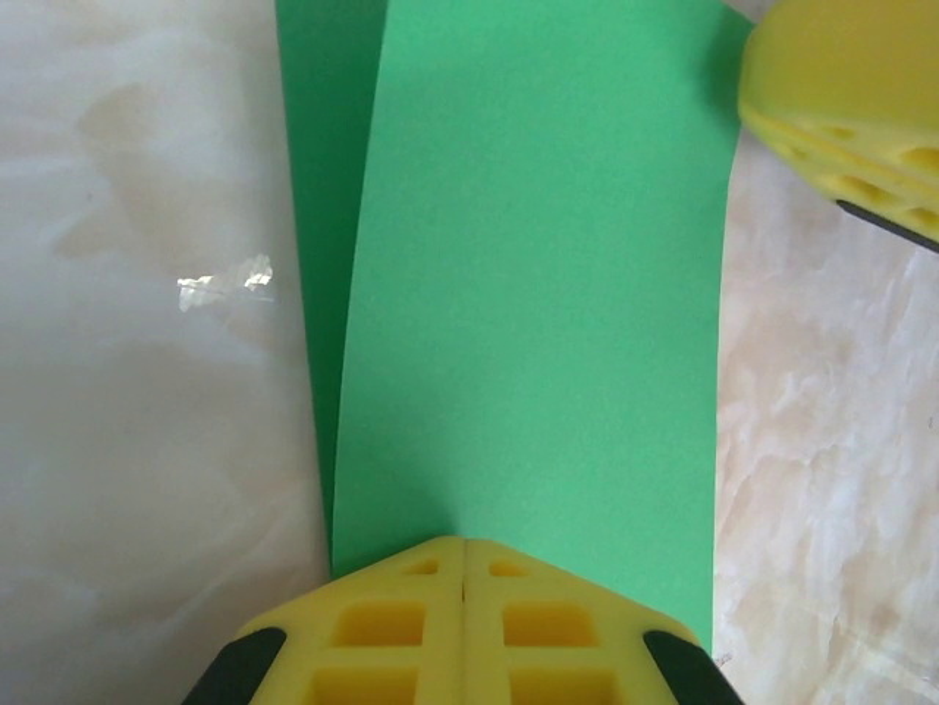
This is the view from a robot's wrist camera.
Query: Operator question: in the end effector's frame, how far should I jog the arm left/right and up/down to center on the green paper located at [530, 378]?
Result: 0.011 m right, 0.026 m up
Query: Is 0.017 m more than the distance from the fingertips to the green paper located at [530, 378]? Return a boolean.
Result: false
